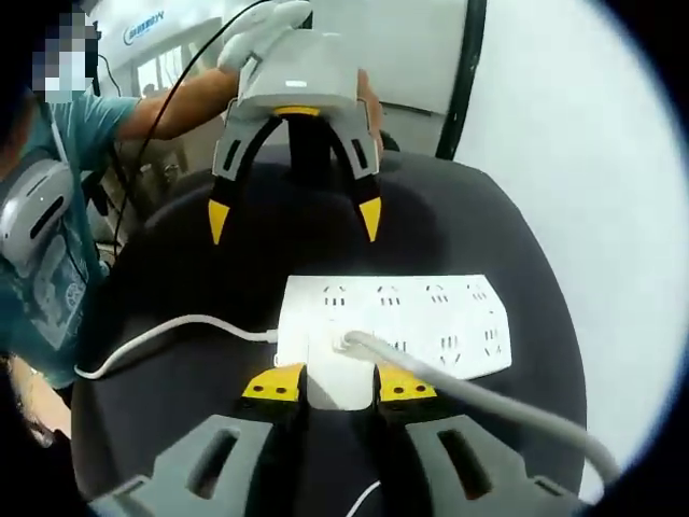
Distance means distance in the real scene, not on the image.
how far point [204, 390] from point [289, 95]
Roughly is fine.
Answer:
22 cm
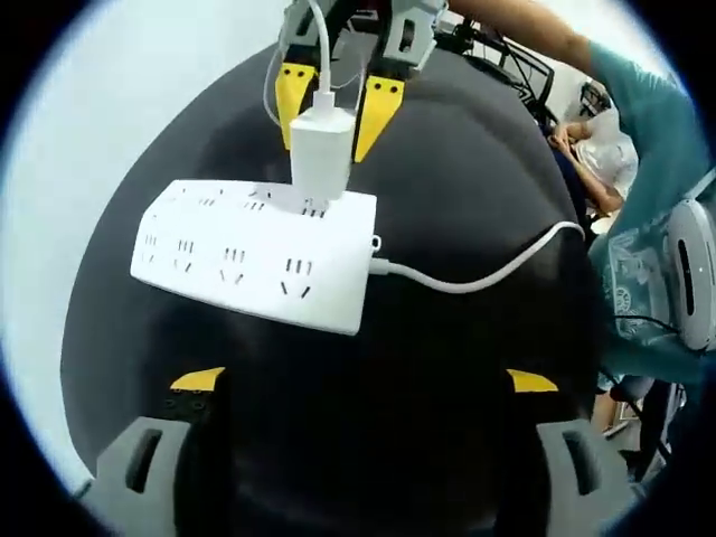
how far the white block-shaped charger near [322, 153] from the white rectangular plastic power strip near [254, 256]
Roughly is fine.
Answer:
7 cm
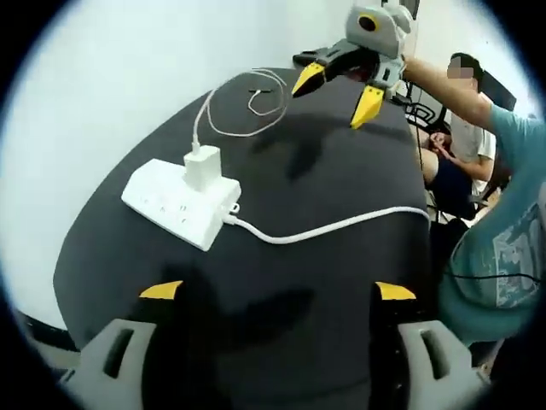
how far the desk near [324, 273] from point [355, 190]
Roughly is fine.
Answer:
14 cm
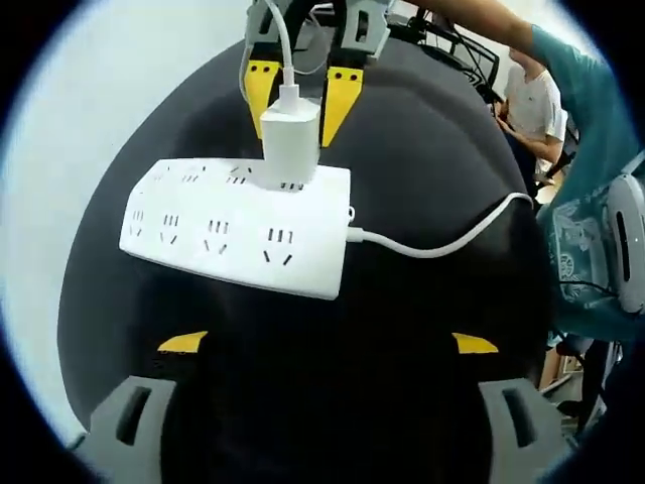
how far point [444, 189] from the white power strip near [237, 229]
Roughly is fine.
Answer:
21 cm
